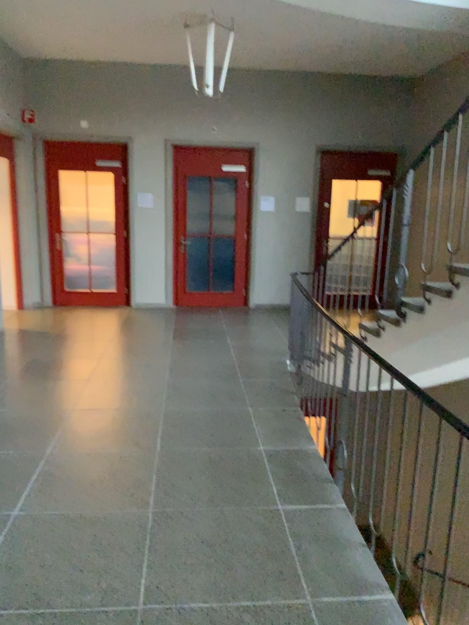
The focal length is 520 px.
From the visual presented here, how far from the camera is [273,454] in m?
3.32

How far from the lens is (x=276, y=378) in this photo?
467 centimetres

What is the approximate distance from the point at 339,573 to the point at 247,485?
2.60 feet

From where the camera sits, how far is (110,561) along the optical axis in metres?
2.29

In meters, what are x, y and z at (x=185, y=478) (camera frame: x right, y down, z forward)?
(-0.28, 1.00, 2.99)

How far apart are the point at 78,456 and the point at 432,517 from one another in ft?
7.09

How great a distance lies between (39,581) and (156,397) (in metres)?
2.03

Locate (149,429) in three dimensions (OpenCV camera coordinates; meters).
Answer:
(-0.59, 0.86, 3.59)

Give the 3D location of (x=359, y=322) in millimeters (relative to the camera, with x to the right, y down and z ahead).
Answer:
(973, 129, 4020)

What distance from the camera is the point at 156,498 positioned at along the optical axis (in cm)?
279

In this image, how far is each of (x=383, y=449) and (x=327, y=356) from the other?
98cm

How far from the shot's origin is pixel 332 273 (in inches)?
186

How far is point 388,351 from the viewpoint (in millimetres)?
3932

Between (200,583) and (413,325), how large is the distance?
2.29m

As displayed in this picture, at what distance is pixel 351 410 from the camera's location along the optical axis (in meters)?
2.75

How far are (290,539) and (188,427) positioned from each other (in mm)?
1335

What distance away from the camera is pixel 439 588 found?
5.88 feet

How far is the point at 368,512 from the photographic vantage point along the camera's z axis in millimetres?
2381
